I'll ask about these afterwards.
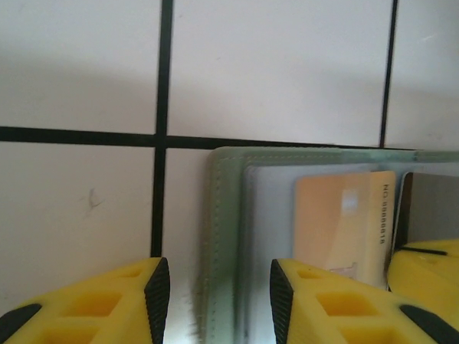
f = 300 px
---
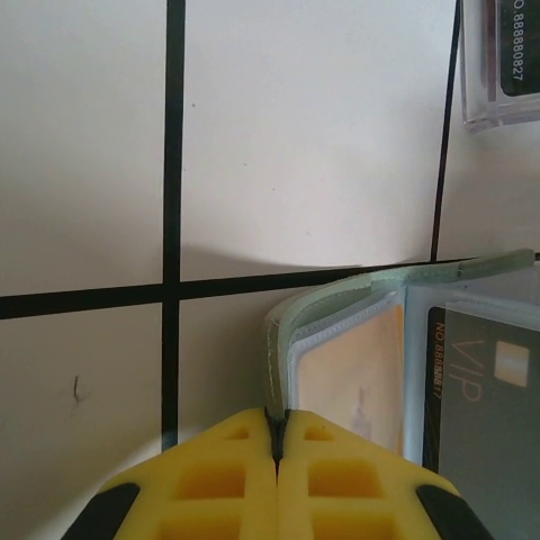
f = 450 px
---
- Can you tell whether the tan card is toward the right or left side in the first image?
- right
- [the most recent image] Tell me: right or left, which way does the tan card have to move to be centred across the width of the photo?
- left
